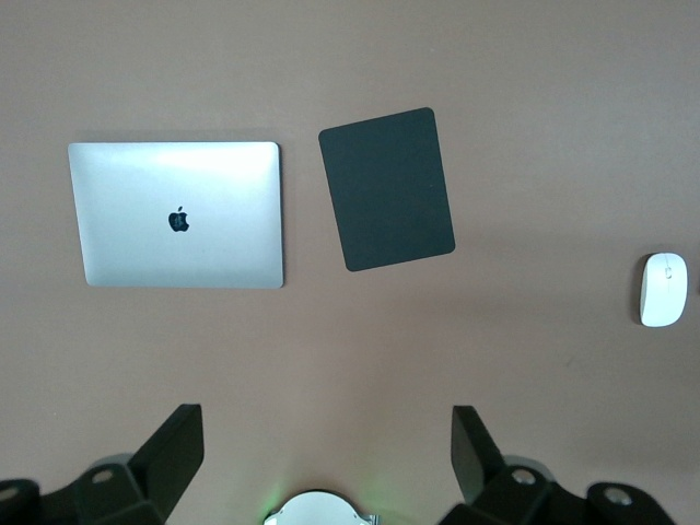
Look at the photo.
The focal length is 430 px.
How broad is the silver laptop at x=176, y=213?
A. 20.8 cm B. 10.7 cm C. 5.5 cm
A
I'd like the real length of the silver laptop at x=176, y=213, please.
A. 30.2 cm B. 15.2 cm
A
